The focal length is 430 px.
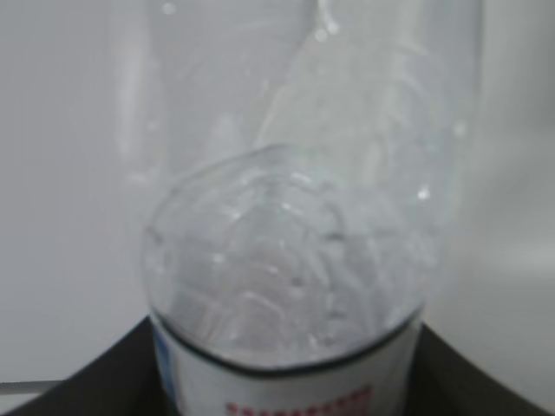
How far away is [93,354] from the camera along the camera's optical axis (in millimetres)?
317

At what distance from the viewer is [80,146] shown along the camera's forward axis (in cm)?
32.0

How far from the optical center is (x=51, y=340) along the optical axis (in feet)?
1.005

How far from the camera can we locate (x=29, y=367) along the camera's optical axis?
0.300 m

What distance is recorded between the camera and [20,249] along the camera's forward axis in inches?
12.00

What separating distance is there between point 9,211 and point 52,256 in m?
0.043

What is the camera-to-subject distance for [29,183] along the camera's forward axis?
1.023 ft

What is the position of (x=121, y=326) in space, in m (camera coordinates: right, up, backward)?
(-0.118, -0.100, -0.326)

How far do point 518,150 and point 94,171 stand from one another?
27.6 cm

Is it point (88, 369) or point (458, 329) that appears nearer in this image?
point (88, 369)

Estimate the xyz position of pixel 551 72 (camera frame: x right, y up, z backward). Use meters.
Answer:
(0.124, 0.055, -0.194)

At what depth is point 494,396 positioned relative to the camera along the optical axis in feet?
0.235

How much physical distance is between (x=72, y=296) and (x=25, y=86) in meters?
0.159

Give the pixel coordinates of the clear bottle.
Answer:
[294,251]

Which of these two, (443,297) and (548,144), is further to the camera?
(443,297)

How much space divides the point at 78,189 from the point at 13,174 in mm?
44

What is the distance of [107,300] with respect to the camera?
32.3 cm

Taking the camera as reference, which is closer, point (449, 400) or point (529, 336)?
point (449, 400)
